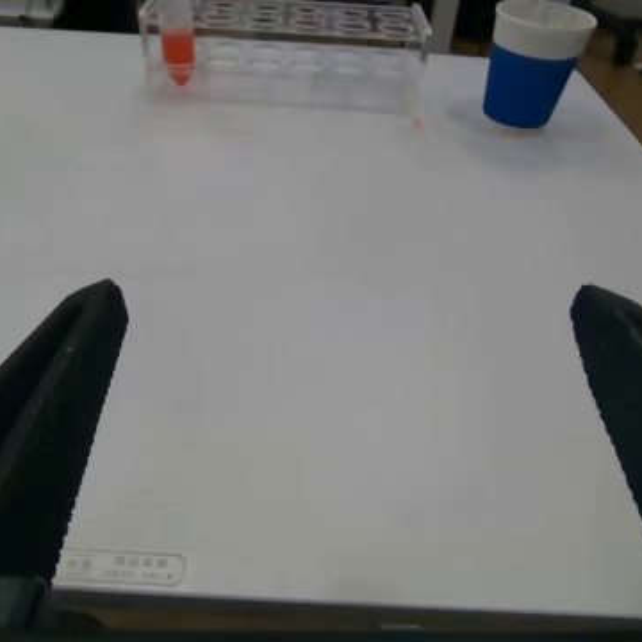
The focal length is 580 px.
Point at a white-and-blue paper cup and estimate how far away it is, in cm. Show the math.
Pixel: (543, 32)
Endpoints: (491, 59), (571, 69)
Span in pixels = √((571 - 491)² + (69 - 59)²) = 81 px
Physical span ≈ 6.3 cm
Depth = focal length × physical span / span in pixels = 580 × 6.3 / 81 = 45.1 cm
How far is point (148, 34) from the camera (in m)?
0.51
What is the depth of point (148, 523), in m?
0.23
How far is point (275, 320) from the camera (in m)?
0.32
